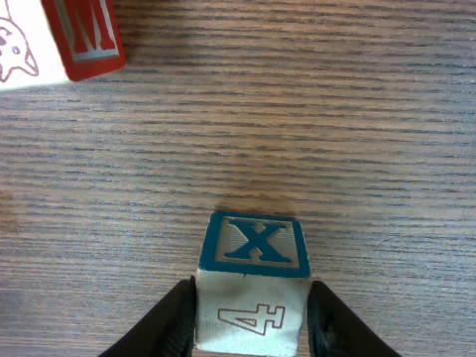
### For a straight-on approach to the cube located at (253, 268), what lateral and vertical repositioning does the gripper need first? Use a full sentence.
Aligning the claw with the cube located at (253, 268) in the gripper's own frame takes 1 millimeter right and 13 millimeters up.

